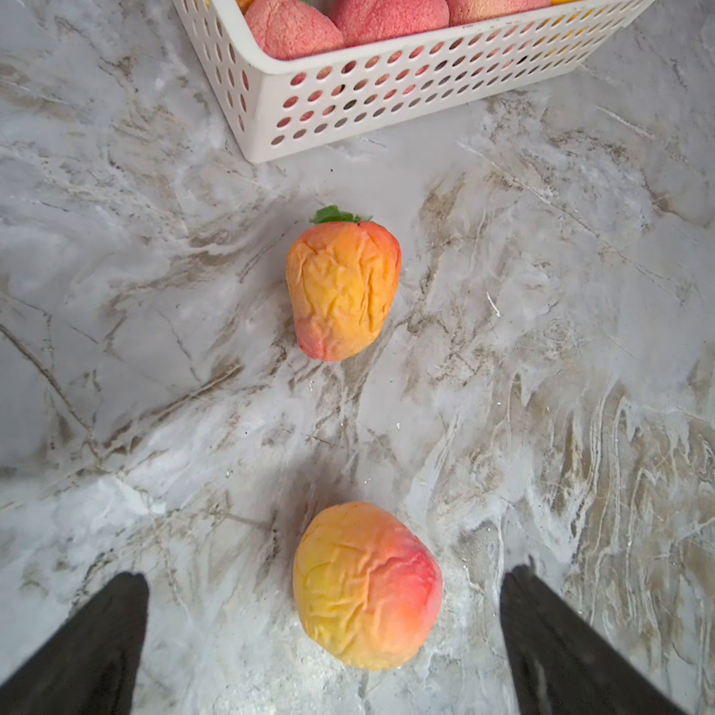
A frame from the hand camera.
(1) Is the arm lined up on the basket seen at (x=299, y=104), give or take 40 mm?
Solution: no
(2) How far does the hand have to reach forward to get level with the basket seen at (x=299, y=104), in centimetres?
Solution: 19.0 cm
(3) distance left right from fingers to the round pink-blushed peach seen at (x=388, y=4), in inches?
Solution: 1.4 in right
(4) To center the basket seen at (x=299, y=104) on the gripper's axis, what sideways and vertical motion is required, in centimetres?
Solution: 1.3 cm left; 9.4 cm up
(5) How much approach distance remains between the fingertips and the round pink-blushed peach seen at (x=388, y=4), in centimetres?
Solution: 23.0 cm
